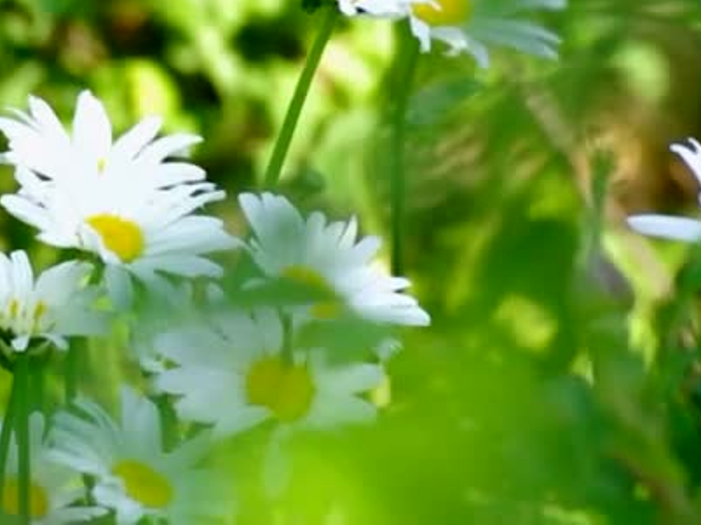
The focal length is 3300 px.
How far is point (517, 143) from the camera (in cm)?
74.7
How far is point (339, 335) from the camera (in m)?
0.636
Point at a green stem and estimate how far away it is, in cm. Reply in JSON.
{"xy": [398, 138], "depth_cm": 85.8}
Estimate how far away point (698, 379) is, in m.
0.775
